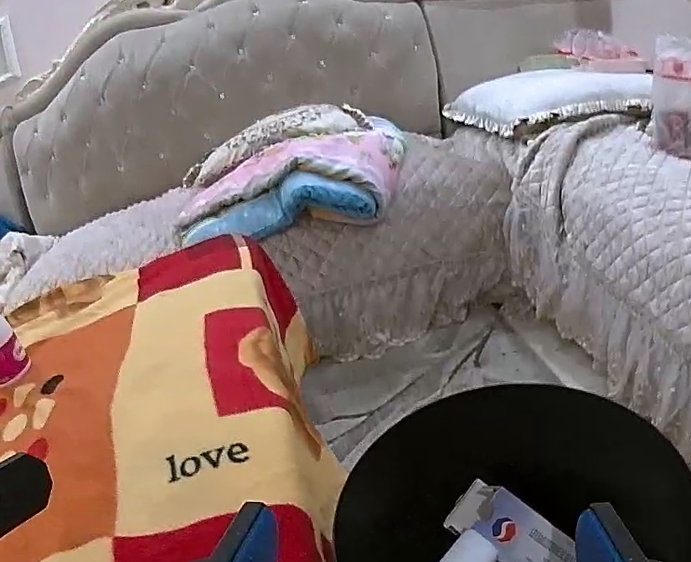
Query: I want to know how far the black bin at (382, 456) is from the camera.
Result: About 1.0 feet
Query: what is distance of point (317, 219) to the camera
Result: About 3.6 feet
Query: Tell me which of point (308, 44) and point (443, 383) sits nearer to the lens.
Result: Point (443, 383)
Query: Please tell me the depth of point (451, 8) as seen from the camera.
Result: About 5.3 feet
Query: Compare point (85, 214) with point (446, 302): which one is closer to the camera?
Result: Point (446, 302)
Query: Let me know the depth of point (477, 296).
Result: About 4.1 feet
